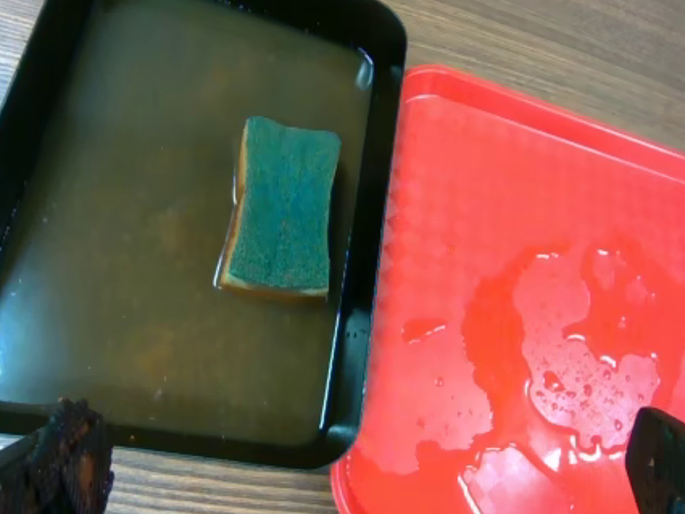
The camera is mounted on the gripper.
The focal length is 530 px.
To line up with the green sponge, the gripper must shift left.
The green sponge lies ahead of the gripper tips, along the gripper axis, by 18.5 centimetres.
